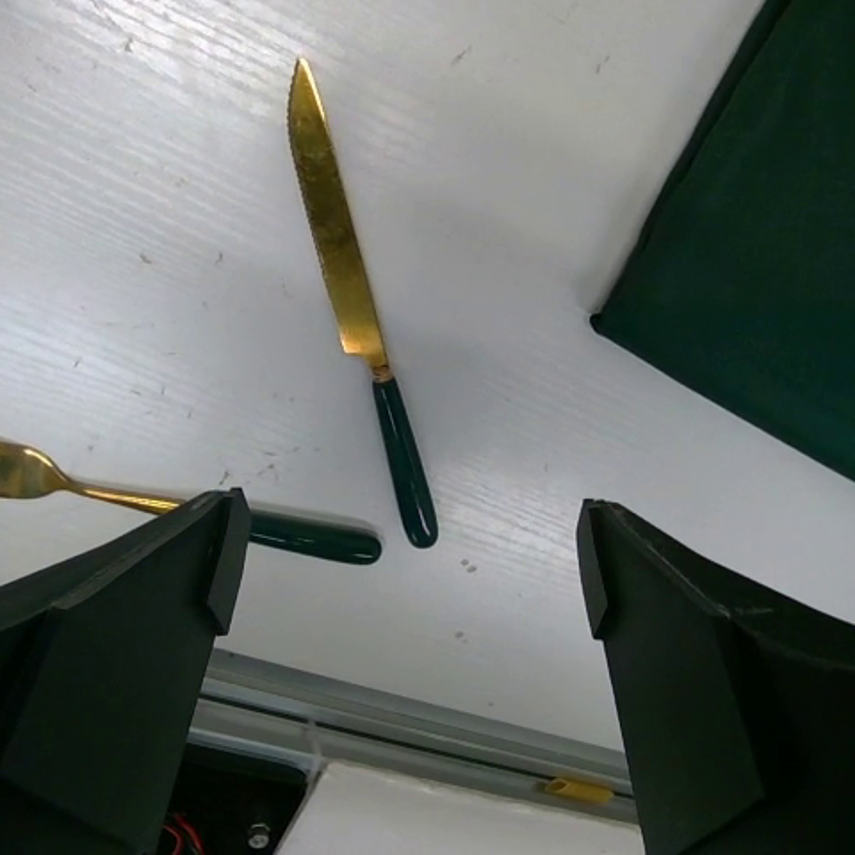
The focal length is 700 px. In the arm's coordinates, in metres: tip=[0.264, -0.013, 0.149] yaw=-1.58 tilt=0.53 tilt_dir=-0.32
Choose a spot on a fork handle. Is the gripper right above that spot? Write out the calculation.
Fork handle: pixel (326, 542)
Spot straight below the gripper: (363, 346)
Gap right in the picture ≈ -0.018 m
Gap up in the picture ≈ -0.085 m
Picture right, in the arm's axes = (cos(yaw), sin(yaw)) = (cos(-1.58), sin(-1.58)) = (-0.009, -1.000)
Picture up, in the arm's axes = (-sin(yaw), cos(yaw)) = (1.000, -0.009)
Move = gap right × picture right + gap up × picture up = -0.018 × (-0.009, -1.000) + (-0.085) × (1.000, -0.009) = (-0.085, 0.019) m
New position = tip + move = (0.264, -0.013) + (-0.085, 0.019) = (0.179, 0.006) m
Distance to move = √((-0.085)² + 0.019²) = 0.087 m
Lined up (within 0.02 m)? 0.087 ≥ 0.02, so no
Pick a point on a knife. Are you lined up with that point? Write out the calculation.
Knife: pixel (316, 161)
Spot straight below the gripper: (363, 346)
Gap right in the picture ≈ -0.014 m
Gap up in the picture ≈ 0.069 m
Picture right, in the arm's axes = (cos(yaw), sin(yaw)) = (cos(-1.58), sin(-1.58)) = (-0.009, -1.000)
Picture up, in the arm's axes = (-sin(yaw), cos(yaw)) = (1.000, -0.009)
Move = gap right × picture right + gap up × picture up = -0.014 × (-0.009, -1.000) + 0.069 × (1.000, -0.009) = (0.069, 0.013) m
New position = tip + move = (0.264, -0.013) + (0.069, 0.013) = (0.333, 0.000) m
Distance to move = √(0.069² + 0.013²) = 0.070 m
Lined up (within 0.02 m)? 0.070 ≥ 0.02, so no
